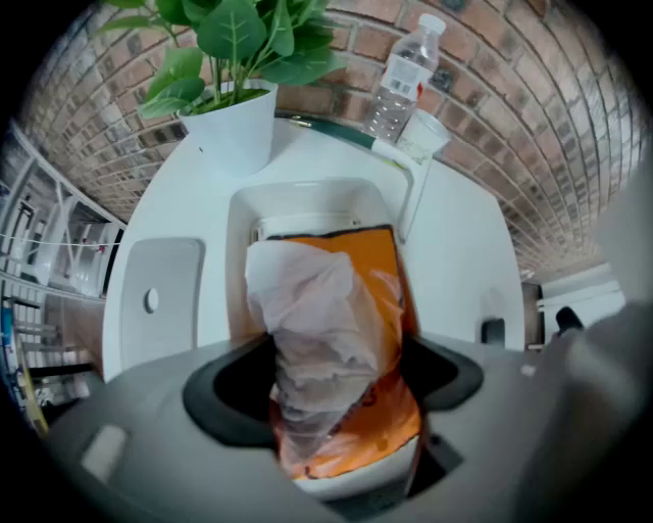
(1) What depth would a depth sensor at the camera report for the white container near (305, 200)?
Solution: 16.8 cm
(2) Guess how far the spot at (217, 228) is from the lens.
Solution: 14.2 cm
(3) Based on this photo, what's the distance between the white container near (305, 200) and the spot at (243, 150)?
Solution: 9.0 cm
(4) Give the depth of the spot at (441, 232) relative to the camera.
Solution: 19.7 cm
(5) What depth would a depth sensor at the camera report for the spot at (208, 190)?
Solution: 15.2 cm
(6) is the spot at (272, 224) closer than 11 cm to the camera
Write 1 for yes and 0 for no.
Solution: 0
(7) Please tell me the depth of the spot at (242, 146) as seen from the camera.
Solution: 12.7 cm
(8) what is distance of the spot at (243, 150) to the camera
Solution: 13.2 cm
